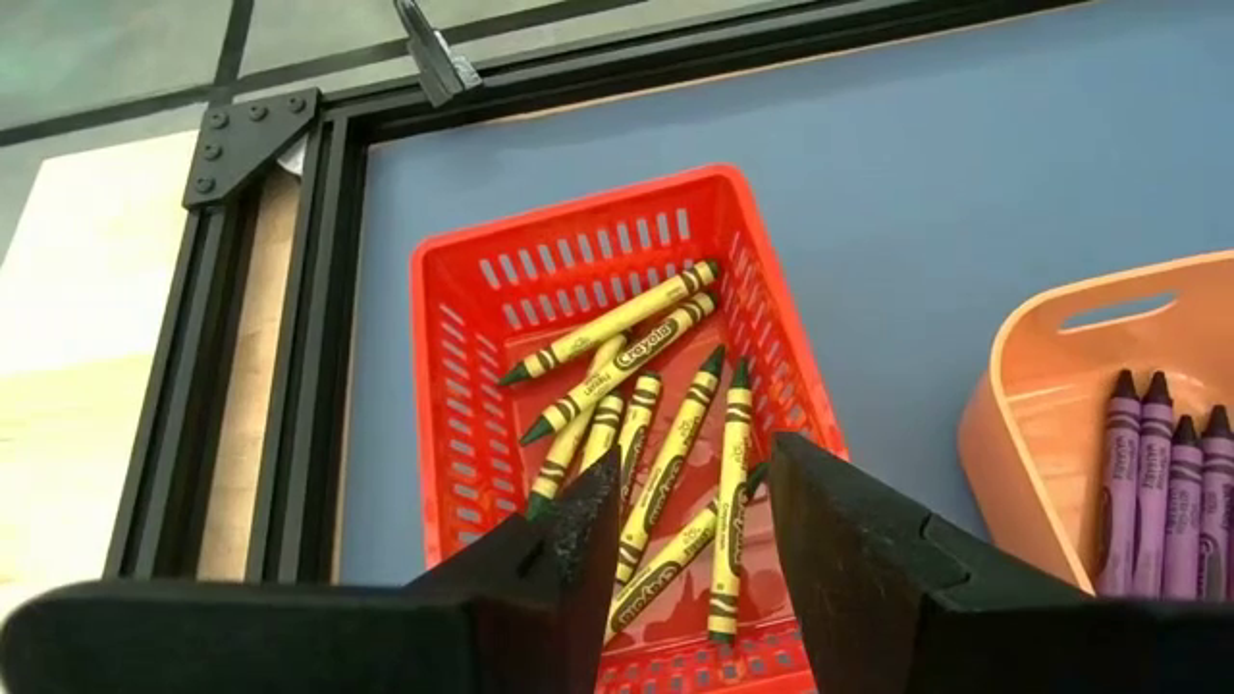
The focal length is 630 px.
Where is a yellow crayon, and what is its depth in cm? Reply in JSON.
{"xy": [687, 423], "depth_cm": 22.1}
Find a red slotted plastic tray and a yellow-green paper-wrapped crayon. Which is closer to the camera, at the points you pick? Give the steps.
Red slotted plastic tray: at (525, 272), depth ≈ 22.7 cm
Yellow-green paper-wrapped crayon: at (729, 523), depth ≈ 20.3 cm
Compare the depths: 20.3 < 22.7
Closer to the camera: yellow-green paper-wrapped crayon
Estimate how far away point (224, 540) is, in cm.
23.8
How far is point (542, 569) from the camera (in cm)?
6.0
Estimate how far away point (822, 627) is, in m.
0.082
